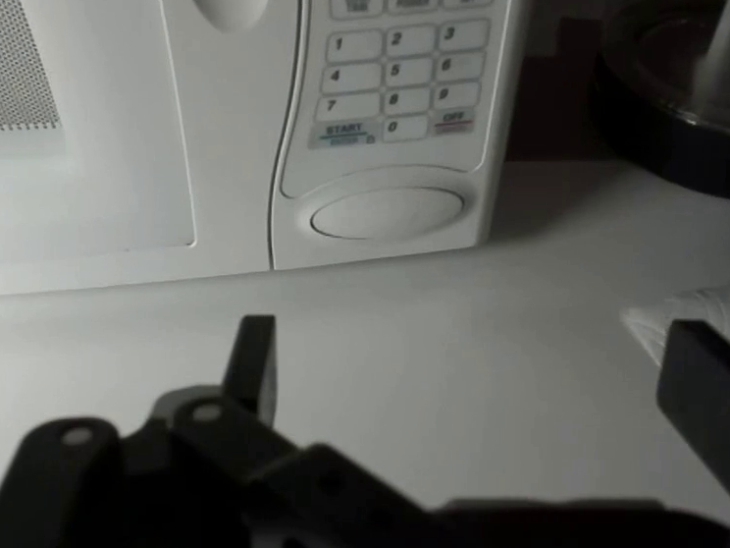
<question>How far away from the viewer does the large oval button sit (cm)?</question>
<answer>30.1 centimeters.</answer>
<question>Locate a control panel and estimate the distance from the camera (cm).</question>
<answer>column 399, row 57, 25.0 centimeters</answer>
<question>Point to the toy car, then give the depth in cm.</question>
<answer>Not in the image.</answer>
